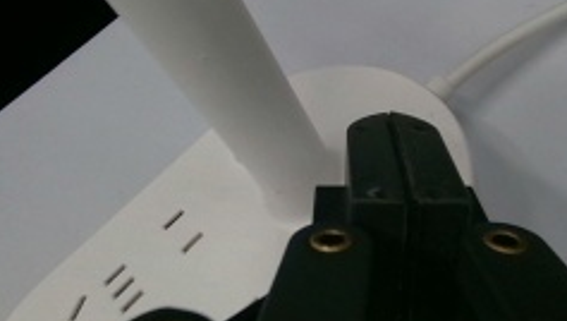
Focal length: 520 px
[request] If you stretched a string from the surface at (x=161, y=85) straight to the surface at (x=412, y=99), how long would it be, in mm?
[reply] ~148mm
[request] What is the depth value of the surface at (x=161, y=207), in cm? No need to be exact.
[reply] ~18cm
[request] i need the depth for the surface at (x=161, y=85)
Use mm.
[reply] ~271mm
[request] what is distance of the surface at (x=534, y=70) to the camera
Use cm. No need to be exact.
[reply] ~19cm
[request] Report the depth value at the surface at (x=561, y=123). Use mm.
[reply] ~174mm
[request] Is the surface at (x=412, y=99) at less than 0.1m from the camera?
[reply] no
